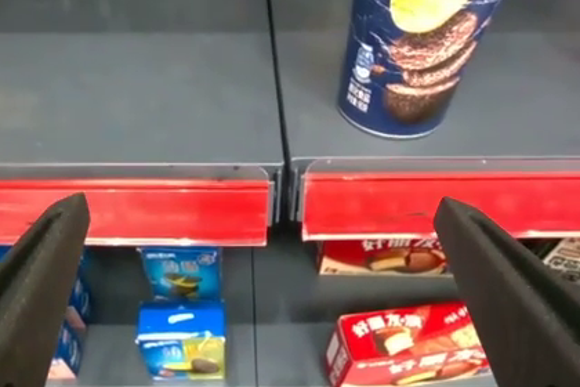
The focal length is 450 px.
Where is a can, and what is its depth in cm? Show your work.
Location: (420, 14)
Edge pixels: (348, 40), (469, 59)
Size in pixels = sqrt((469 - 348)^2 + (59 - 40)^2) = 122 px
True size: about 6.4 cm
Depth = focal length * true size / size in pixels = 450 * 6.4 / 122 = 23.6 cm
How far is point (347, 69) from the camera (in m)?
0.268
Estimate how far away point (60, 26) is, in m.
0.351
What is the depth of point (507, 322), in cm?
9.3
